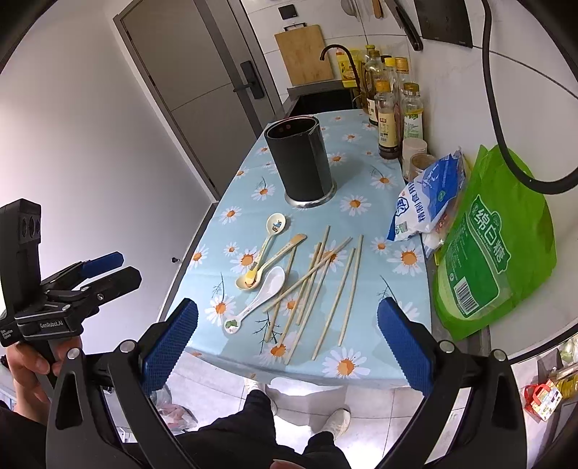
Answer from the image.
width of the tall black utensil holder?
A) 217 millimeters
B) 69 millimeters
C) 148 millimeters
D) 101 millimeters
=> D
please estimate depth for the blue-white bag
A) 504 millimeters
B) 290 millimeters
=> B
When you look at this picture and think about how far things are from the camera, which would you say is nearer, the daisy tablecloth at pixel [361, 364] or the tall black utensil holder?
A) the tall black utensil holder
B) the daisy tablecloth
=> B
